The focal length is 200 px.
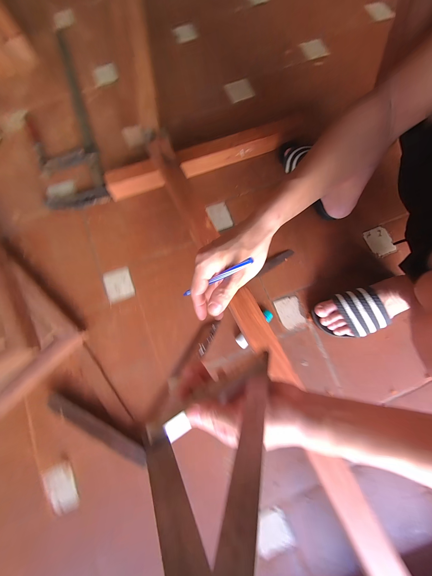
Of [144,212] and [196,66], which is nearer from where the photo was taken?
[144,212]

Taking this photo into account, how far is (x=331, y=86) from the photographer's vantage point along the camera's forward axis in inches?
28.74

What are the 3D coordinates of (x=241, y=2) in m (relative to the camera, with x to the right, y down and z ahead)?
(0.089, -0.997, 0.709)

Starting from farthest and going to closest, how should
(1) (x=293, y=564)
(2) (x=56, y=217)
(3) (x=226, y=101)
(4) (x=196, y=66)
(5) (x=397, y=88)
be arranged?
(4) (x=196, y=66) > (3) (x=226, y=101) > (2) (x=56, y=217) > (1) (x=293, y=564) > (5) (x=397, y=88)

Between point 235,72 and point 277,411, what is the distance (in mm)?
1252

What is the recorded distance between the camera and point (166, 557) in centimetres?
12.4

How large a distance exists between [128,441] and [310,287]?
1.725ft

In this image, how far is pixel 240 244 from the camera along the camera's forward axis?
234 mm

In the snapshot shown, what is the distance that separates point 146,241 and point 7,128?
0.569 m

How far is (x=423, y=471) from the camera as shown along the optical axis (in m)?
0.206

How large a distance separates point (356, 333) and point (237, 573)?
46.4 cm

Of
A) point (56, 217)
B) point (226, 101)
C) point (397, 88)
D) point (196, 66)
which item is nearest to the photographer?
point (397, 88)

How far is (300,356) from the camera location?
477 mm

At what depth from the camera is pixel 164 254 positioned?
20.79 inches

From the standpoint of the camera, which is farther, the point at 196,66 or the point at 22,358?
the point at 196,66

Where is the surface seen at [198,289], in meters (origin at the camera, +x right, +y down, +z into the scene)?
(-0.022, 0.001, 0.258)

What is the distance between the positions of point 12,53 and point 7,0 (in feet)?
0.580

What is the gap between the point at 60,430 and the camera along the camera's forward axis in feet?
1.472

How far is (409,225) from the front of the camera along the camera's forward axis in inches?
16.89

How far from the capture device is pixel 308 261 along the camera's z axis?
0.531 meters

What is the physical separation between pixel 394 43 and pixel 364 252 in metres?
0.383

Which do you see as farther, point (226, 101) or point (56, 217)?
point (226, 101)

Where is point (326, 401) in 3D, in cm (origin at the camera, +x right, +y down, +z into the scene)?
(12.7, 13.1, 23.5)
